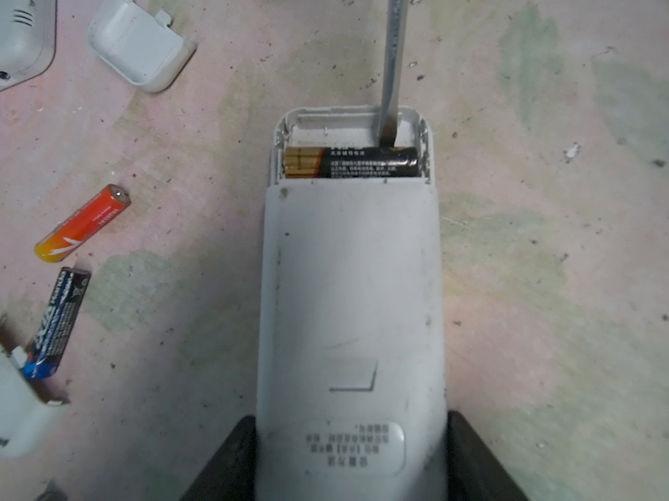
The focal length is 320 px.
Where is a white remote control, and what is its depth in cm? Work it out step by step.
Position in the image: (349, 302)
Edge pixels: (260, 303), (442, 304)
Span in pixels = √((442 − 260)² + (304 − 303)²) = 182 px
Physical span ≈ 5.1 cm
Distance from the camera = focal length × physical span / span in pixels = 320 × 5.1 / 182 = 9.0 cm
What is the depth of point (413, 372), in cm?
8.4
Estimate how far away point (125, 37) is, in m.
0.153
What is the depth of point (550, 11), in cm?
11.1
